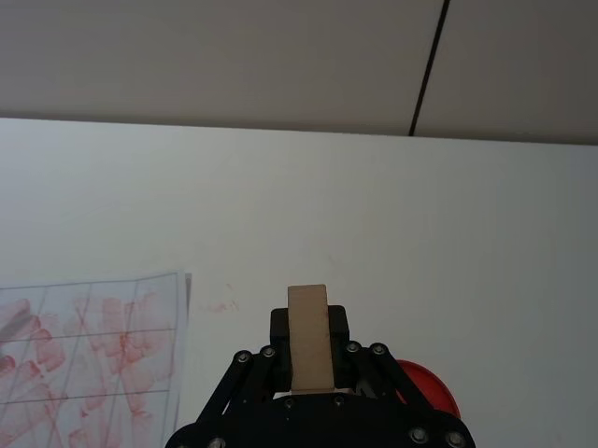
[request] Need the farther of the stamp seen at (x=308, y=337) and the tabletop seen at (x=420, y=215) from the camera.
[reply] The tabletop
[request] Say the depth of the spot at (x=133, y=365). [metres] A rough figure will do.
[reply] About 0.23 m
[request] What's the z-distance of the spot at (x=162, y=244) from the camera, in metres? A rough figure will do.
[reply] About 0.27 m
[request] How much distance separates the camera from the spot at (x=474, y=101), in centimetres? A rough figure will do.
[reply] About 31 cm
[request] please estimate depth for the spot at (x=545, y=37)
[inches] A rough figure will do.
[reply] About 10 in
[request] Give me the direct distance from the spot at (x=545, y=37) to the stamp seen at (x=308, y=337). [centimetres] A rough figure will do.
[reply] About 27 cm
